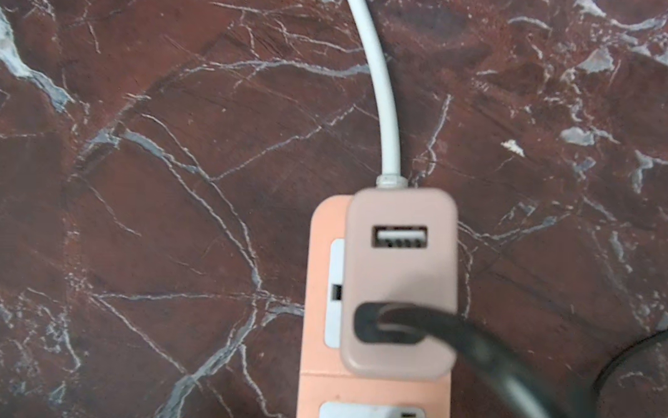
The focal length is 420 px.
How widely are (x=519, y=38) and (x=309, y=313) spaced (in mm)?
138

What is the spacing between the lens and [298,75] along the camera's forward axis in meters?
0.199

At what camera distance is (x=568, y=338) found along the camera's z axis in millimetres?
143

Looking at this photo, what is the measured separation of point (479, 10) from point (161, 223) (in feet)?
0.532

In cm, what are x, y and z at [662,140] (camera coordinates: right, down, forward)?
(13.0, -2.6, 15.2)

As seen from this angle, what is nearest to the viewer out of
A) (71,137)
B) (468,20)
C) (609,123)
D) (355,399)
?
(355,399)

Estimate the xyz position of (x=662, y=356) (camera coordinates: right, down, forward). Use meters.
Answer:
(0.121, 0.050, 0.133)

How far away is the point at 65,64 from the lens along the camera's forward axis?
0.231 m

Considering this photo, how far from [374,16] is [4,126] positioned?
7.04 inches

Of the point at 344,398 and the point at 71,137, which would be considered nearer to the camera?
the point at 344,398

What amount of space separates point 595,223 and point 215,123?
0.166 metres

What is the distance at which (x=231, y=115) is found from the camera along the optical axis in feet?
0.664

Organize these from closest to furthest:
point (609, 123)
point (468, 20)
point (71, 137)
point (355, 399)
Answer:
point (355, 399) < point (609, 123) < point (468, 20) < point (71, 137)

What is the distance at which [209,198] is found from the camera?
19.5 cm

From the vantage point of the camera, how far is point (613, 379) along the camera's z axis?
135 mm

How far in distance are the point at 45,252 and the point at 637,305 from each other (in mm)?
248

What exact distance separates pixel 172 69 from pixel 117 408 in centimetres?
14.0

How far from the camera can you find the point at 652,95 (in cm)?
15.7

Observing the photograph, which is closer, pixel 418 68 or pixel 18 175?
pixel 418 68

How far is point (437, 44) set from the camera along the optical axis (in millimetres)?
186

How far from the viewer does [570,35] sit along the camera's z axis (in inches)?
6.77

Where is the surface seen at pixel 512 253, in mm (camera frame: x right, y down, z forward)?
(70, 16, 156)

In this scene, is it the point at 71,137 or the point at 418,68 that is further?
the point at 71,137
